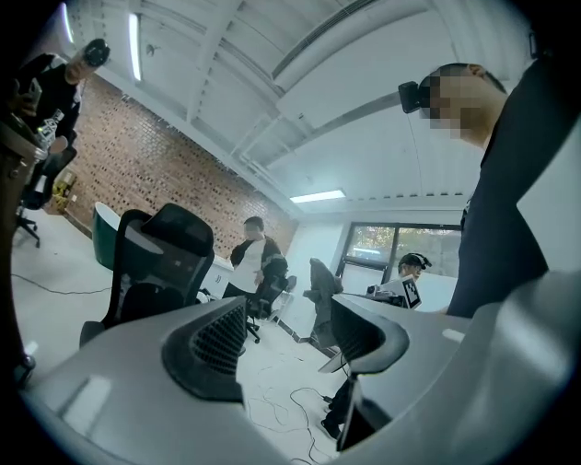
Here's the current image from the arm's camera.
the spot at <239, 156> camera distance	2.39 m
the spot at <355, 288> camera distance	2.39 m
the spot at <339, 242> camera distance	2.79 m
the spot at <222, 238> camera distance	2.61 m
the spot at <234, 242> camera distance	2.79 m
